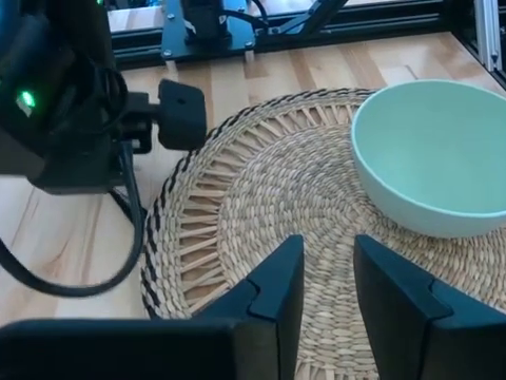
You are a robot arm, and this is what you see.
1. The teal bowl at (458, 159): left or right of the hand?
Options: left | right
right
2. how far in front of the tool tip is the teal bowl, along the approach
Options: 21.1cm | 38.2cm | 69.2cm
21.1cm
